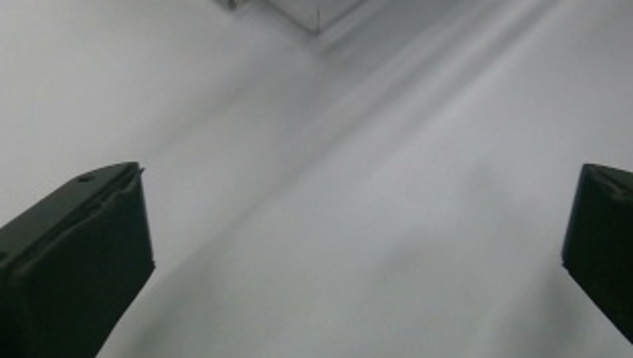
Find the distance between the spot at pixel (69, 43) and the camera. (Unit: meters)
0.152 m.
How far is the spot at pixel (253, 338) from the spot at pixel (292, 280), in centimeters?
1.7 cm.
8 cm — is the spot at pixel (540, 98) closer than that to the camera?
No.
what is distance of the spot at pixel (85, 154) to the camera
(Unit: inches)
5.2 in.
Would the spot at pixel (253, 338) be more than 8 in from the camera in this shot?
No.
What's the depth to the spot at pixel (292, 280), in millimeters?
115 mm.
